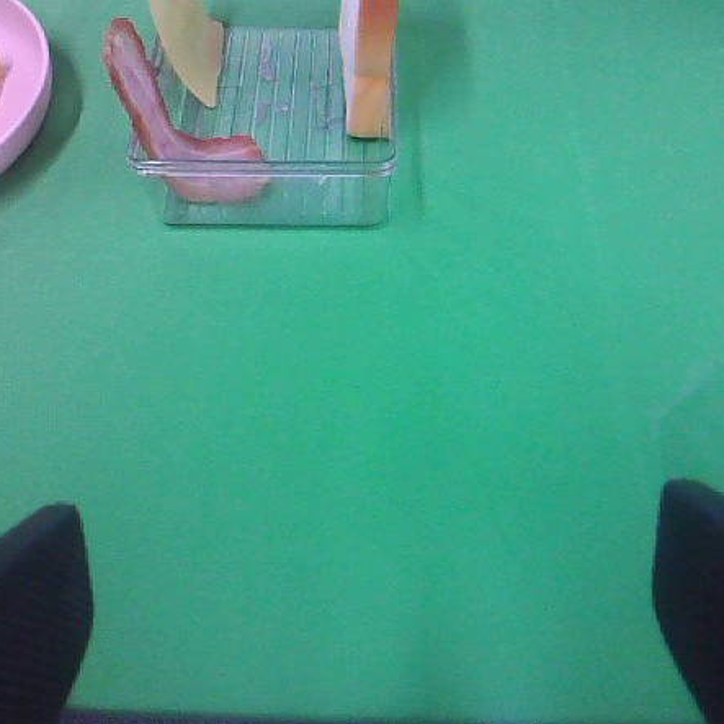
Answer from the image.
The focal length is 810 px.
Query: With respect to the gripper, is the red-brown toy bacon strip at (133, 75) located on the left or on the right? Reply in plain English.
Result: From the hand's current position, the red-brown toy bacon strip at (133, 75) is to the left.
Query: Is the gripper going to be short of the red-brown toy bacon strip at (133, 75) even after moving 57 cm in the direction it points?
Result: No.
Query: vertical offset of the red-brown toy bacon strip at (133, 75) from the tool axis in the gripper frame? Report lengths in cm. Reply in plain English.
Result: On the wrist cam picture, the red-brown toy bacon strip at (133, 75) is away from where the fingers aim, vertically, by 4.8 cm up.
